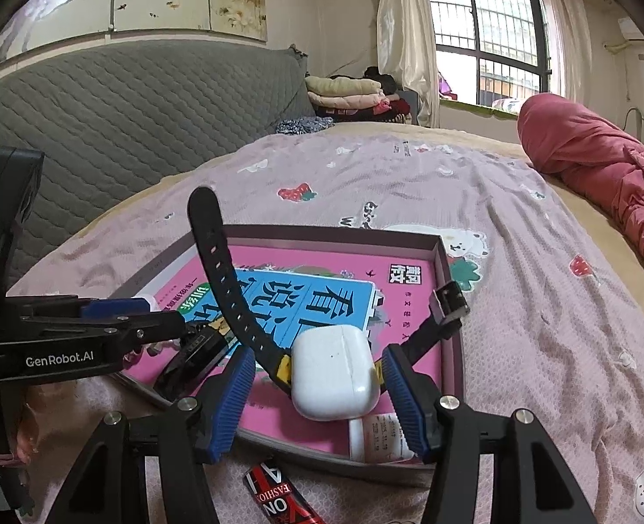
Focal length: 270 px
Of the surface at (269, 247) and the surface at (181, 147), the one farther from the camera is the surface at (181, 147).
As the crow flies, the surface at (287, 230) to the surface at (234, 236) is 7.6 cm.
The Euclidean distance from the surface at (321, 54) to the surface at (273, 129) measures 153.6 cm.
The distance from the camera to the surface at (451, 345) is 15.7 cm.
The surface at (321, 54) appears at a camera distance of 204.3 cm.
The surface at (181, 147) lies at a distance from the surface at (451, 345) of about 97.4 cm.
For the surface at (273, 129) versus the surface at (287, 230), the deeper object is the surface at (273, 129).
